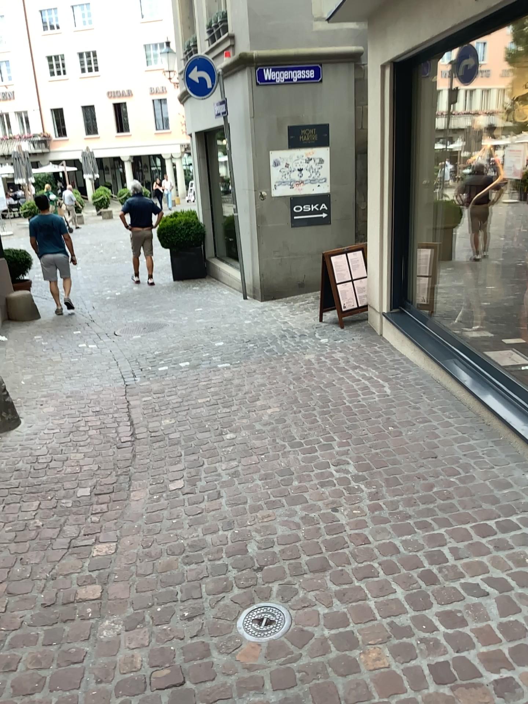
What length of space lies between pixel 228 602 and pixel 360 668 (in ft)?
1.98

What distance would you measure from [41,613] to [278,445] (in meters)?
1.71

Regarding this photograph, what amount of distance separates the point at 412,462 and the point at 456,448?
31 cm

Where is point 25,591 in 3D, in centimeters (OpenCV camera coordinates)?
(-100, 104, 246)

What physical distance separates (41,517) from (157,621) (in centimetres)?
108

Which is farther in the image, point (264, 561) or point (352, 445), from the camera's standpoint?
point (352, 445)

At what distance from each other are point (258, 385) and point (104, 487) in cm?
175

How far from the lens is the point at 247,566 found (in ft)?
8.32

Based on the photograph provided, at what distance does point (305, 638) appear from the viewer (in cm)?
210

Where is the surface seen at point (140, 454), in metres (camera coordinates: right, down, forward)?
(-0.78, 0.70, 3.72)

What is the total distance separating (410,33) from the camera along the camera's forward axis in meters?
4.59

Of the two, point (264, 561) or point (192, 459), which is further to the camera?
point (192, 459)

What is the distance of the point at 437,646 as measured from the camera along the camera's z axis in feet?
6.59

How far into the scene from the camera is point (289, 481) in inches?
127

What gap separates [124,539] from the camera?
281 centimetres

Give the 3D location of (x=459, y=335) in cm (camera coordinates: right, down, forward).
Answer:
(158, -7, 472)

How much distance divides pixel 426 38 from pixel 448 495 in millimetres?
3281

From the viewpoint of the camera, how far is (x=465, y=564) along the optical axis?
94.5 inches

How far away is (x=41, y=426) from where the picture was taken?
4.23 meters

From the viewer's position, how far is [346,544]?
2.61 m
